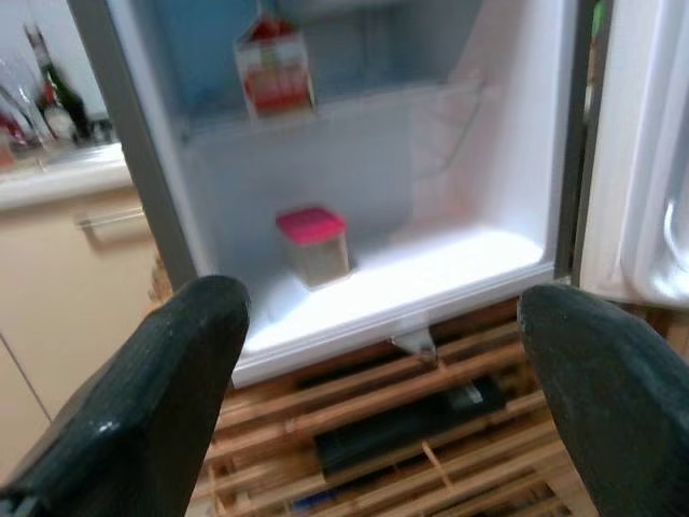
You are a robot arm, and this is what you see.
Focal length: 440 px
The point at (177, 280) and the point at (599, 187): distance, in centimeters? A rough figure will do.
39 centimeters
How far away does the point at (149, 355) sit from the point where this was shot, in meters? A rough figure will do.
0.07 meters
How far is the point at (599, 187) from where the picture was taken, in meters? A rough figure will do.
0.40 meters
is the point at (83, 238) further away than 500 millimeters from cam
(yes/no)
Yes
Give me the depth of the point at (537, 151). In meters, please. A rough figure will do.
0.46 meters
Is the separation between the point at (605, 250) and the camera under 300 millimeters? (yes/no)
No
